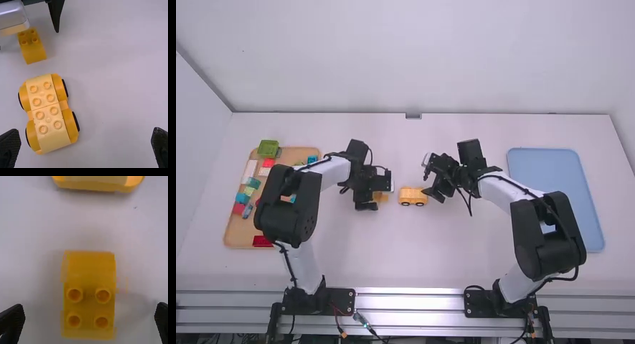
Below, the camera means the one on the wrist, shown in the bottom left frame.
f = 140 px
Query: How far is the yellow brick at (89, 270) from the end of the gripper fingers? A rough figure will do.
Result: 3 cm
